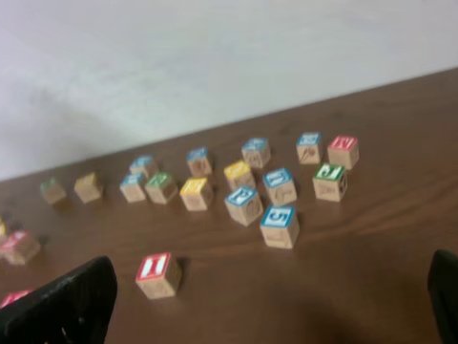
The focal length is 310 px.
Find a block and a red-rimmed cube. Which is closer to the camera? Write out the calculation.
Block: pixel (159, 272), depth ≈ 29.2 cm
Red-rimmed cube: pixel (19, 247), depth ≈ 39.5 cm
Depths: 29.2 < 39.5
Closer to the camera: block
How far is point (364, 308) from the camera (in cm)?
24.6
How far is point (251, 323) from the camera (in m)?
0.259
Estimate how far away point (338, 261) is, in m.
0.289
